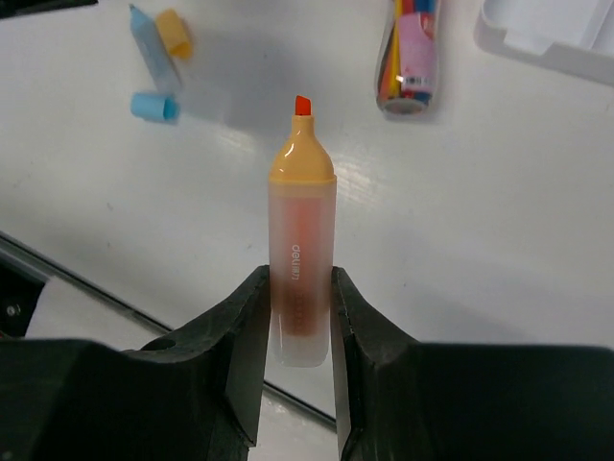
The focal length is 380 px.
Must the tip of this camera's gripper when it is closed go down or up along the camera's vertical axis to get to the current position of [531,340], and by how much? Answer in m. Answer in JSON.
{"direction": "down", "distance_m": 0.071}

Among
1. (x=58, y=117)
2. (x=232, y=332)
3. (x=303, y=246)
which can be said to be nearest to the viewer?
(x=232, y=332)

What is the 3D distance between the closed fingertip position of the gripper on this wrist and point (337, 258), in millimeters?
187

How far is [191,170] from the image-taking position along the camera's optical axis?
370mm

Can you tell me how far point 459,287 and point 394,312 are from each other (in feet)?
0.187

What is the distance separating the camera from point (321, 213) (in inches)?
5.04

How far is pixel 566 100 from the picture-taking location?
0.291 m

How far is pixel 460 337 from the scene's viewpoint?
310 mm

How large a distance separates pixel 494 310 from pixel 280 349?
22.1 cm

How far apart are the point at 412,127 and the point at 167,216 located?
248 mm

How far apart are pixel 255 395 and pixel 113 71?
0.405m

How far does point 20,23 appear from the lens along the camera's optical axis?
0.421 m

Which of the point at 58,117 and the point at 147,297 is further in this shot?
the point at 58,117

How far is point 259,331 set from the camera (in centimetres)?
10.9

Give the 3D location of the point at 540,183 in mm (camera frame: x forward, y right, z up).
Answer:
(295, 178, 35)

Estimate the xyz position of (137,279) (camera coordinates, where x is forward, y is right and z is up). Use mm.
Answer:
(384, -182, -53)

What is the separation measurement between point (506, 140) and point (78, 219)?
0.427 meters

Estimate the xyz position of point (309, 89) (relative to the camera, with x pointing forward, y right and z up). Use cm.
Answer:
(34.1, -0.5, 12.5)

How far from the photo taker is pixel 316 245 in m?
0.131

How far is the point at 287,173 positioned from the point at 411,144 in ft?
0.729

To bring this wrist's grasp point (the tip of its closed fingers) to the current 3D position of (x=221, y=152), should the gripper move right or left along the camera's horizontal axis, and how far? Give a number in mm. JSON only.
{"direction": "left", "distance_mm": 85}

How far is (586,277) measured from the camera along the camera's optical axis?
288mm

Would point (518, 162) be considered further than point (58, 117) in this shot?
No

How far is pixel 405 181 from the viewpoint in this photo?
32.1cm

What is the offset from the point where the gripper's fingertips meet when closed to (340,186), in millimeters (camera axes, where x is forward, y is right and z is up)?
(185, 28, 55)

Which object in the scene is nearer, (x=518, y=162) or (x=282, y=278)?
(x=282, y=278)

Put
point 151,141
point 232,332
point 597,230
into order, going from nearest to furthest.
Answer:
point 232,332 → point 597,230 → point 151,141
